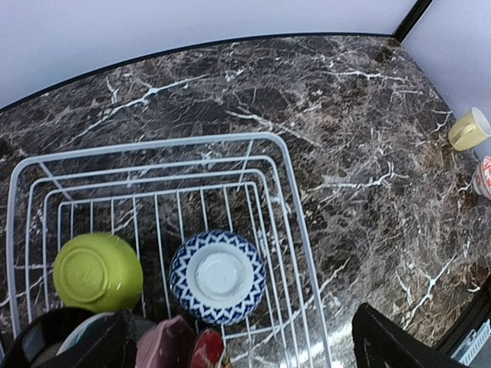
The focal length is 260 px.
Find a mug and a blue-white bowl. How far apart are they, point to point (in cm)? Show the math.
Mug: at (462, 137), depth ≈ 45.4 cm
Blue-white bowl: at (217, 276), depth ≈ 24.9 cm
Difference across the image ≈ 58.2 cm
Depth difference = 45.4 - 24.9 = 20.5 cm
Total distance = sqrt(difference across the image^2 + depth difference^2) = sqrt(58.2^2 + 20.5^2) = 61.7 cm
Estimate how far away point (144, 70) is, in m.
0.427
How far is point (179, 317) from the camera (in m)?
0.228
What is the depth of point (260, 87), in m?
0.452
